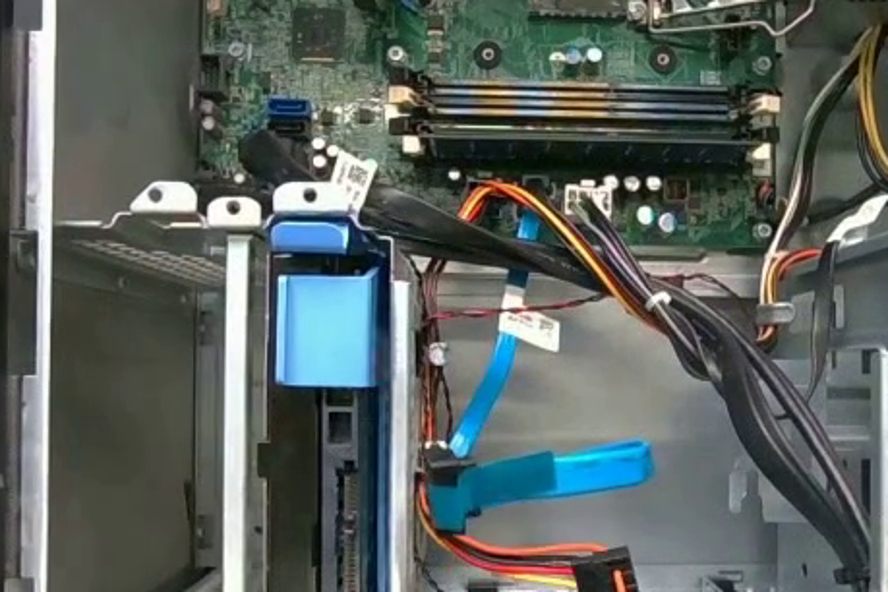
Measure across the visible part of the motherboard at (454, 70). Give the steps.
True size ≈ 24.1 cm
Endpoints: (202, 70), (776, 70)
Size in pixels = 776 - 202 = 574 px
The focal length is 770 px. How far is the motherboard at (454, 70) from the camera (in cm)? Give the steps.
Distance = focal length * true size / size in pixels = 770 * 24.1 / 574 = 32.3 cm
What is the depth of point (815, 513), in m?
0.217
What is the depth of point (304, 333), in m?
0.179
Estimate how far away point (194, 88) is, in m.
0.305
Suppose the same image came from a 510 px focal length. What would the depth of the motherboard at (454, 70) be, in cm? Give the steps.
Distance = focal length * true size / size in pixels = 510 * 24.1 / 574 = 21.4 cm
